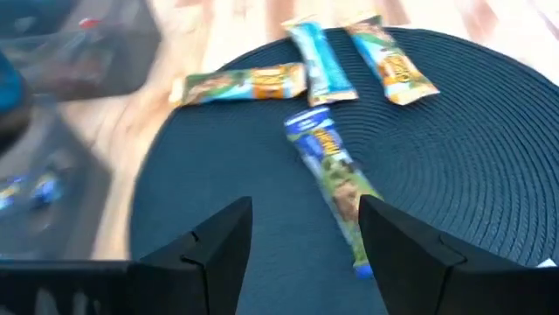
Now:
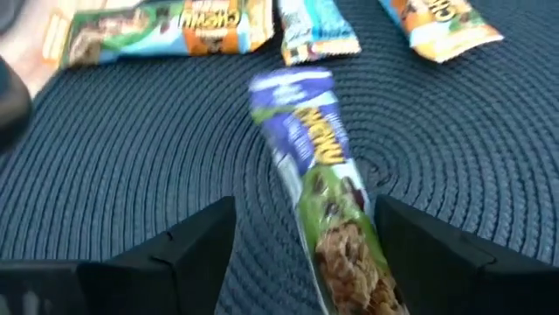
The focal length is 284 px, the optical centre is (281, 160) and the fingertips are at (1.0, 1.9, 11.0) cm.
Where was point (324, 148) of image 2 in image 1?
[328, 147]
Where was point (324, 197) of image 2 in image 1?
[333, 171]
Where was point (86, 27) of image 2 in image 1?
[197, 84]
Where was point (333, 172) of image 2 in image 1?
[335, 158]
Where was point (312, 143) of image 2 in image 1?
[322, 145]
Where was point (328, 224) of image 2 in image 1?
[336, 183]
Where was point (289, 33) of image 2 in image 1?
[314, 88]
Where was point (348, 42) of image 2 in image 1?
[350, 93]
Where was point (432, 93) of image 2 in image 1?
[401, 123]
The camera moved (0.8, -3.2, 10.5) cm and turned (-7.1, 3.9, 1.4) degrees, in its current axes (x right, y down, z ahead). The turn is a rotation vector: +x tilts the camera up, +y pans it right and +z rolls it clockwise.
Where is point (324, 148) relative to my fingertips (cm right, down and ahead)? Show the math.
In image 1: (328, 147)
Lens distortion: small
With the camera's turn undone = (328, 147) rotated by (7.1, -3.9, -1.4) degrees = (308, 111)
Shift in y = 111 - 148 = -37 px
Pixels from centre = 111 - 160 = -49 px
Depth = (focal length * move down - pixels from centre * move ahead) / shift = (284 * (-3.2) - (-49) * 10.5) / (-37) = (-908.8 - (-514.5)) / (-37) = -394.3 / (-37) = 10.7 cm
Right of the camera = (x - centre x) * depth / focal length = (324 - 281) * 10.7 / 284 = 1.6 cm
Down from the camera = (y - centre y) * depth / focal length = (148 - 160) * 10.7 / 284 = -0.5 cm
From the fingertips = (right, down, depth) - fingertips = (1.6, -0.5, 10.7) - (1.0, 1.9, 11.0) = (0.6, -2.4, -0.3) cm
Would the fingertips close on that exact spot? no
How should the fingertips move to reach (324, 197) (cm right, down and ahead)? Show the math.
In image 1: (333, 171)
Lens distortion: small
With the camera's turn undone = (333, 171) rotated by (7.1, -3.9, -1.4) degrees = (313, 135)
Shift in y = 135 - 197 = -62 px
Pixels from centre = 135 - 160 = -25 px
Depth = (focal length * move down - pixels from centre * move ahead) / shift = (284 * (-3.2) - (-25) * 10.5) / (-62) = (-908.8 - (-262.5)) / (-62) = -646.3 / (-62) = 10.4 cm
Right of the camera = (x - centre x) * depth / focal length = (324 - 281) * 10.4 / 284 = 1.6 cm
Down from the camera = (y - centre y) * depth / focal length = (197 - 160) * 10.4 / 284 = 1.4 cm
From the fingertips = (right, down, depth) - fingertips = (1.6, 1.4, 10.4) - (1.0, 1.9, 11.0) = (0.6, -0.5, -0.6) cm
Would the fingertips close on that exact spot? yes
